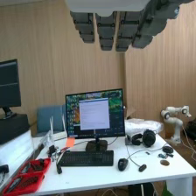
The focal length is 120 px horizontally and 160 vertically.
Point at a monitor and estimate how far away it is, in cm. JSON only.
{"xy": [94, 114], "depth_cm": 110.1}
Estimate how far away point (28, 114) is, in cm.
281.8
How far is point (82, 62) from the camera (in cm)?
270.4
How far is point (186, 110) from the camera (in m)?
2.446
